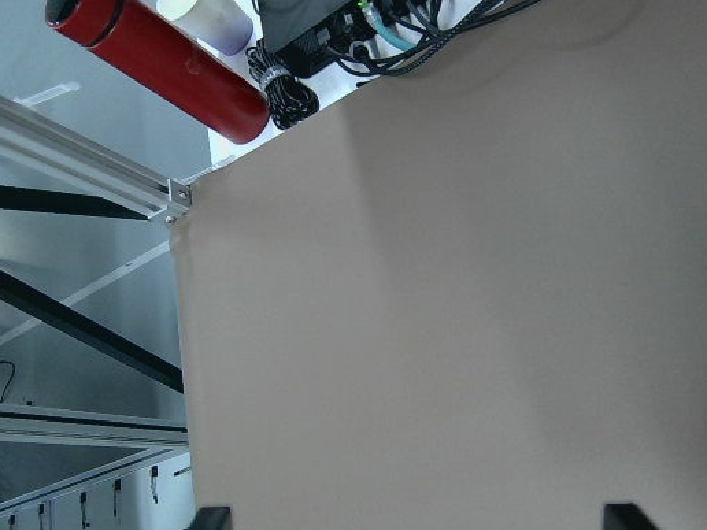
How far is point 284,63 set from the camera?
0.672m

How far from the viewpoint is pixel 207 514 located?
0.519ft

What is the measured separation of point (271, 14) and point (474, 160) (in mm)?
323

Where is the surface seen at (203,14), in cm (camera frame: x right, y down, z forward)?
(-16.1, -26.9, 69.7)

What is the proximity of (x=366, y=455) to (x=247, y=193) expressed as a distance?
0.853 feet

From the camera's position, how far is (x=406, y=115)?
1.691ft

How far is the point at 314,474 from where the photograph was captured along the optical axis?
1.530 feet

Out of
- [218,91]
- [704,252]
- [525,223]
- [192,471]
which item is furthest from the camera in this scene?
[218,91]

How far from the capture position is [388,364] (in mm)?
461

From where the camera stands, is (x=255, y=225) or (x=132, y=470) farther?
(x=132, y=470)

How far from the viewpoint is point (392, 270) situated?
482mm

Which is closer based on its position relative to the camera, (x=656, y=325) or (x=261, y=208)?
(x=656, y=325)

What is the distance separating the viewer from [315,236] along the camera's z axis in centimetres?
52.7

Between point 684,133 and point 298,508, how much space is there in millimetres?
368

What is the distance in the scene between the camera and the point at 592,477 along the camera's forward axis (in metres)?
0.372

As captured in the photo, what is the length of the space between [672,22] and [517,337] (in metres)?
0.234

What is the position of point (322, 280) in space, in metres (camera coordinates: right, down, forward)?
(-0.025, 0.012, 0.511)

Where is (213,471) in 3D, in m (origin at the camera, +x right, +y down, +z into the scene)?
(-0.113, 0.167, 0.511)

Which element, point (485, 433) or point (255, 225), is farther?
point (255, 225)

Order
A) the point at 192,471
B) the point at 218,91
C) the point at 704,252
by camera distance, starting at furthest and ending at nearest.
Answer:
the point at 218,91, the point at 192,471, the point at 704,252

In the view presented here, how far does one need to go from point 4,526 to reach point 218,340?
60.17 inches

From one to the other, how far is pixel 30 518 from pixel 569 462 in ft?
5.495

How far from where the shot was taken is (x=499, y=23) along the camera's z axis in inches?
19.51
